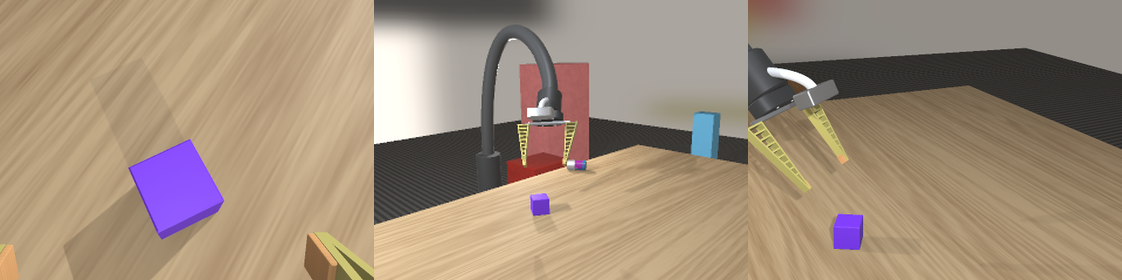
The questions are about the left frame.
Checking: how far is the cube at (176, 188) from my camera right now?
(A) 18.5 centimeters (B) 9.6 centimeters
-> (A) 18.5 centimeters
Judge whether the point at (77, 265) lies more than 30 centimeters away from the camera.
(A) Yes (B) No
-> (B) No
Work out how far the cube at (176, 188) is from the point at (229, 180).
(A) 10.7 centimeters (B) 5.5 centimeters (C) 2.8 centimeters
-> (B) 5.5 centimeters
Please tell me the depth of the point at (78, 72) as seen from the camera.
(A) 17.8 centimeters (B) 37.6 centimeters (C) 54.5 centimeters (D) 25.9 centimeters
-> (D) 25.9 centimeters
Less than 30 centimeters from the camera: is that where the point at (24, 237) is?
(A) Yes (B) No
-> (A) Yes
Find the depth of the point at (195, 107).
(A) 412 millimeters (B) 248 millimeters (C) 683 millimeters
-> (B) 248 millimeters
